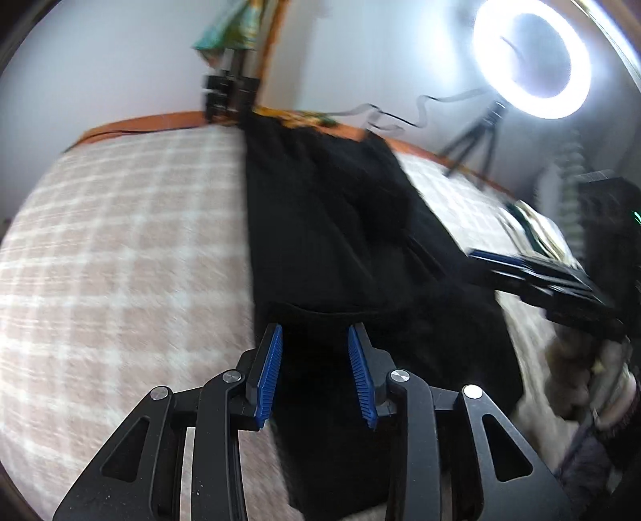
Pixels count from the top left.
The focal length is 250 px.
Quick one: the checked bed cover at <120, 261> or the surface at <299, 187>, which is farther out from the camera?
The surface at <299, 187>

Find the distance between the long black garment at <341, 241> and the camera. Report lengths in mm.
184 mm

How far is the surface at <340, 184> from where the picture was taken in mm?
223 mm

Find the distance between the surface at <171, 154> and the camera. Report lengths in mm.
211 mm

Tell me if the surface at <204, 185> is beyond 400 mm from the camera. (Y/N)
N

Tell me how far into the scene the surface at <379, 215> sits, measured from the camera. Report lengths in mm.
208 mm

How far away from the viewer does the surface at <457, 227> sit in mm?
273 mm

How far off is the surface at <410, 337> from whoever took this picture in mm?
159 mm

